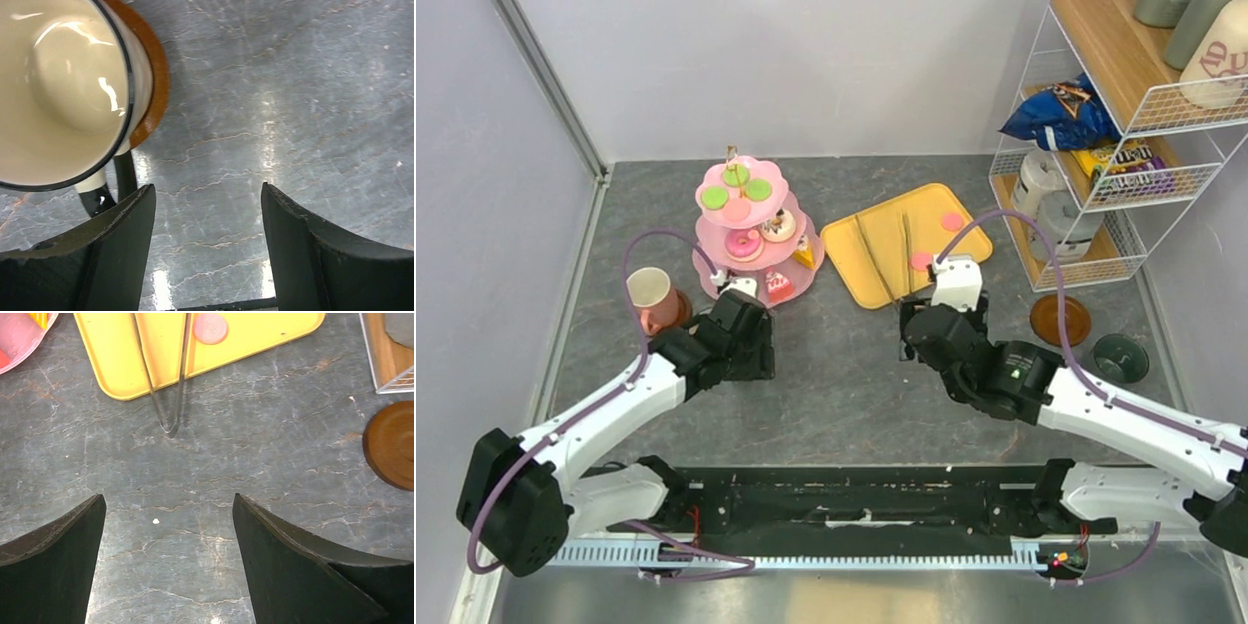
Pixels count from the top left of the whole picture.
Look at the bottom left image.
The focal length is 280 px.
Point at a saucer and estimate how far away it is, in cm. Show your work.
Location: (407, 446)
Endpoints: (405, 401), (405, 489)
Apparent span = 489 − 401 = 88 px
Physical span ≈ 10.7 cm
Distance from the camera = focal length × physical span / apparent span = 280 × 10.7 / 88 = 34.0 cm
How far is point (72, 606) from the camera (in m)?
0.101
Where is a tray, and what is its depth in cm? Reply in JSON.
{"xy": [248, 345], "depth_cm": 36.0}
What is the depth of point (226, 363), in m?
0.353
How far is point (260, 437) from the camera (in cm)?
34.2
